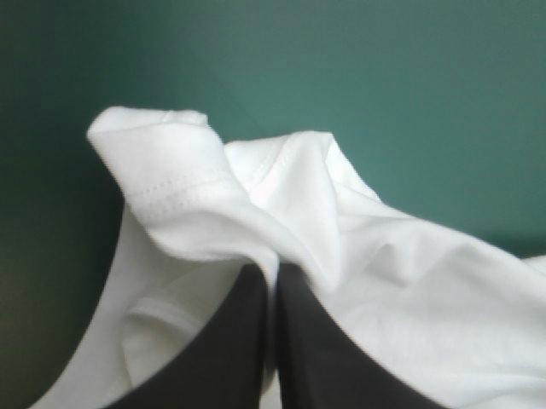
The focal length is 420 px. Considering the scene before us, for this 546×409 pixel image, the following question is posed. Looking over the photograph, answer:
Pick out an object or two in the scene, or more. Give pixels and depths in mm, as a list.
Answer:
- stitched hem (174,197): 105 mm

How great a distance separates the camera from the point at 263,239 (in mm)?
113

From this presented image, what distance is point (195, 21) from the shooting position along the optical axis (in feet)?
0.482

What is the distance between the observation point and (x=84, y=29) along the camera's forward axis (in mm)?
141

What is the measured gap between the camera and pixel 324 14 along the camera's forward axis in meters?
0.155

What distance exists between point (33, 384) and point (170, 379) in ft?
0.350

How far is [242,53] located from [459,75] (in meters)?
0.085

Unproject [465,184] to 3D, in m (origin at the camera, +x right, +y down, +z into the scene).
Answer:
(0.077, 0.000, 0.168)

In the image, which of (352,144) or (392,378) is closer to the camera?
(392,378)

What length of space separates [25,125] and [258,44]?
0.271 ft

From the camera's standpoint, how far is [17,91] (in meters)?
0.138

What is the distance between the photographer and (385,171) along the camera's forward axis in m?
0.162

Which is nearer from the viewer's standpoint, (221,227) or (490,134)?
(221,227)

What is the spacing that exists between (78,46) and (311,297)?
0.111 metres

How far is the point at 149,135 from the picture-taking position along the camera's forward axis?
10.7cm

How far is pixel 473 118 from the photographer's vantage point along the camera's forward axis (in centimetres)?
16.8

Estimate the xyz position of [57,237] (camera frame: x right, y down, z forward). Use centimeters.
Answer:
(-7.1, 1.8, 14.2)

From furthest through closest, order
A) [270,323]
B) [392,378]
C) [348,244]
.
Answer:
[348,244], [270,323], [392,378]
